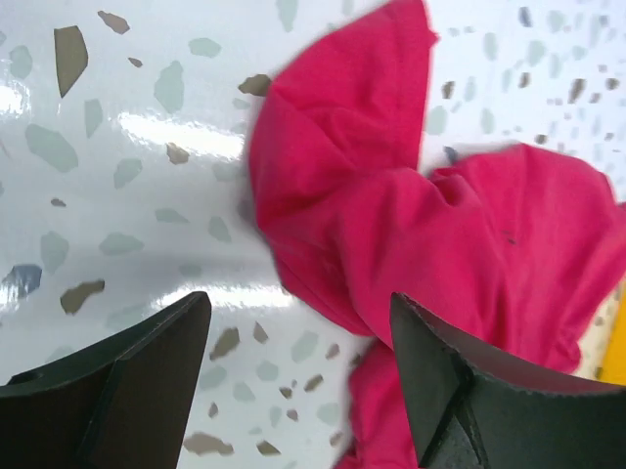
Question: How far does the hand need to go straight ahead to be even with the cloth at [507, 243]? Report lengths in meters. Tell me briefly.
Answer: I'd say 0.096 metres.

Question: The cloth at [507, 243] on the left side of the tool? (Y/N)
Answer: N.

